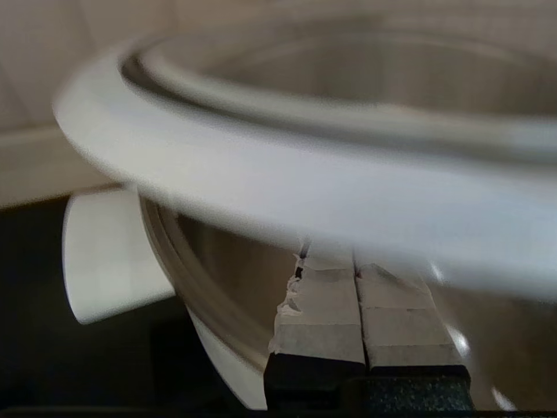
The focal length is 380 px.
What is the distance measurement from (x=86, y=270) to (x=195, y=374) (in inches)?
3.79

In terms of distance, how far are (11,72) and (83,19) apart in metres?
0.07

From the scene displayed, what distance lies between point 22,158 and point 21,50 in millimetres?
94

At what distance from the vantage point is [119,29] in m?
0.34

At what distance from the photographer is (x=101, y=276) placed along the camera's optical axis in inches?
7.36

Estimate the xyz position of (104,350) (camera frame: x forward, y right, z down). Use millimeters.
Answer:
(249, -110, 90)

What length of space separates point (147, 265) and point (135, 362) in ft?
0.29

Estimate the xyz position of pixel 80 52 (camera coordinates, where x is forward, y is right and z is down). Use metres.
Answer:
(0.341, -0.168, -0.134)

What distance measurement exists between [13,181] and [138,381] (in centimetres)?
23.4

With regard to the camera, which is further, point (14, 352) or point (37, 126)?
point (37, 126)

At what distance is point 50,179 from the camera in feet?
1.19

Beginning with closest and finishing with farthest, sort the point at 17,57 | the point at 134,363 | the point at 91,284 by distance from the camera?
the point at 91,284
the point at 134,363
the point at 17,57

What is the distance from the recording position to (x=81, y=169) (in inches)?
14.65

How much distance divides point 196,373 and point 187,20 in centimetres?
29.5

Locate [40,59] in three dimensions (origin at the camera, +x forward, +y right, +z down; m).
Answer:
(0.335, -0.198, -0.125)

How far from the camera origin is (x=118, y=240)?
0.637 ft

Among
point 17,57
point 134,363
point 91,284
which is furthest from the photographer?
point 17,57

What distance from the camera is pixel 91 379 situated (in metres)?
0.24

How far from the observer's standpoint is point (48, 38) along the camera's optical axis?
1.073 ft

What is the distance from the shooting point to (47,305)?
0.27m

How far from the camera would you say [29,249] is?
30.6 cm

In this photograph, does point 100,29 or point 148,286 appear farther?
point 100,29

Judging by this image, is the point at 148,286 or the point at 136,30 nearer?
the point at 148,286
